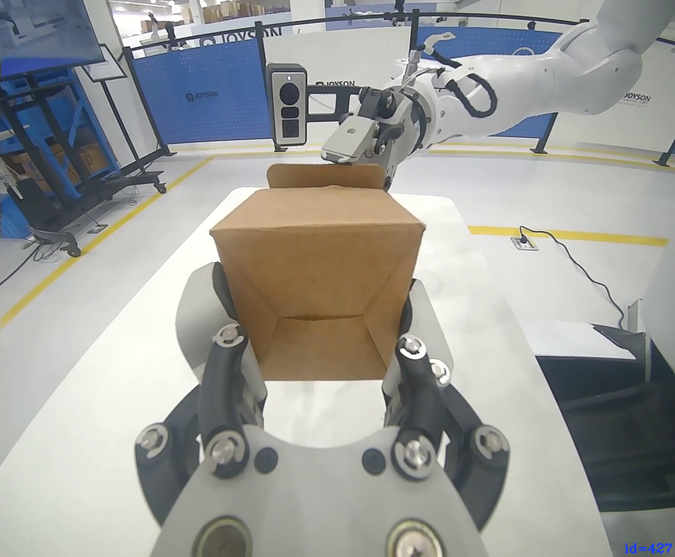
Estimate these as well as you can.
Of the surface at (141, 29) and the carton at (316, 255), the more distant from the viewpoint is the surface at (141, 29).
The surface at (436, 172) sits 7.6 feet from the camera.
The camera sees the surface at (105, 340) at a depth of 1.1 feet.
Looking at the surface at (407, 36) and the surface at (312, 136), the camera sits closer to the surface at (407, 36).
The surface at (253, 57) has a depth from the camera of 7.9 feet.
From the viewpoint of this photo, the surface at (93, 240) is 5.7 feet away.
